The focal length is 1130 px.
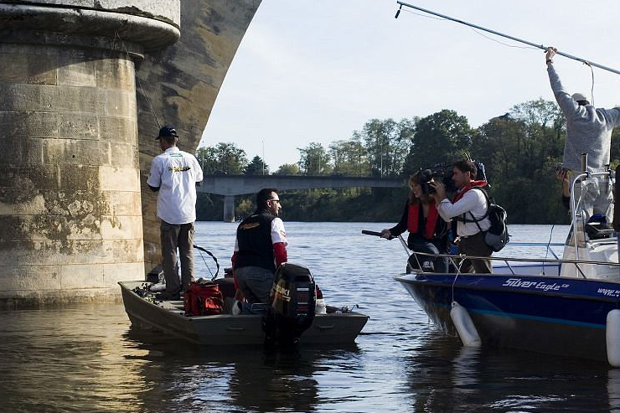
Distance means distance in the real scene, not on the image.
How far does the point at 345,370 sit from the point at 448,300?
2.15 meters

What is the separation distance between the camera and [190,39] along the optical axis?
15.4m

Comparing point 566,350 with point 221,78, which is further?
point 221,78

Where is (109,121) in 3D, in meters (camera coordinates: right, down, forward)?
(-2.45, -1.03, 13.78)

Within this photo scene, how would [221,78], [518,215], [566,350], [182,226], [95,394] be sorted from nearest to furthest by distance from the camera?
[95,394] < [566,350] < [182,226] < [221,78] < [518,215]

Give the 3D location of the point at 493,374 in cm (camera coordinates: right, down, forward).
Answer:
(144, 132, 885)

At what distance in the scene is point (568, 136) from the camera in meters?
10.5

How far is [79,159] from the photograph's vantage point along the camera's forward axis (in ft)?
44.1

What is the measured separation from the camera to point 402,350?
34.9ft

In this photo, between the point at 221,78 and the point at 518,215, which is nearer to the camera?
the point at 221,78

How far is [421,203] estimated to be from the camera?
11.9m

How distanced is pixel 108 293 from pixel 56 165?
1676mm

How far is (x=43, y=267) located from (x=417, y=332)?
4.46 metres

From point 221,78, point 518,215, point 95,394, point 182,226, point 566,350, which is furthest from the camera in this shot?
point 518,215

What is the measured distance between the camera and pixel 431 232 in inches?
470

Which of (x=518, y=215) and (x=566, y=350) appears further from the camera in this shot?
(x=518, y=215)

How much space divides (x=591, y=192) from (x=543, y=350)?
1.54 meters

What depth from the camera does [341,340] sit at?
1040cm

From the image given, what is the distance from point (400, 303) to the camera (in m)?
16.4

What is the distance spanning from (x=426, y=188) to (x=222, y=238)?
42.2 meters

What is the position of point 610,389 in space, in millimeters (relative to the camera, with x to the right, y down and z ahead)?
(2163, 1316, 8100)

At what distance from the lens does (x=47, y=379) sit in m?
8.61

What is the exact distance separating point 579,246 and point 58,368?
4702mm
